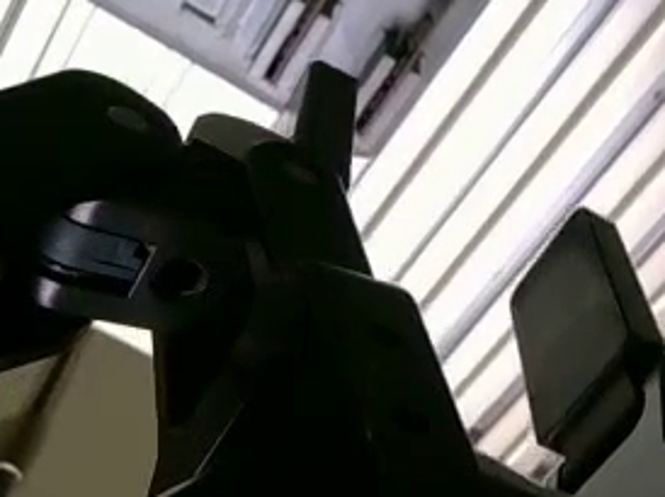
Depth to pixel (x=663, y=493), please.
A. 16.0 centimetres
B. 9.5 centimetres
B
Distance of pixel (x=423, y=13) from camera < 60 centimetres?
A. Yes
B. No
A
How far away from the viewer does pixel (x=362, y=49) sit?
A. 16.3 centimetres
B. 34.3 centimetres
B
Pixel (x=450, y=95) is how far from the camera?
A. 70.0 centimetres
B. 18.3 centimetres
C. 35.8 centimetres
C
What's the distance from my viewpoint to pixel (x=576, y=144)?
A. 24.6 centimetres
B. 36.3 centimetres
B
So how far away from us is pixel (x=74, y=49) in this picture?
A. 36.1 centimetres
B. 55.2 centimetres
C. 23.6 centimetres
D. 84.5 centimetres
A
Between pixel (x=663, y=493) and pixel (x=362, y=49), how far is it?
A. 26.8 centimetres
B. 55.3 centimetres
A
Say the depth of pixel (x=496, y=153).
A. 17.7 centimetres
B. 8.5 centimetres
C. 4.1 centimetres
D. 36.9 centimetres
D
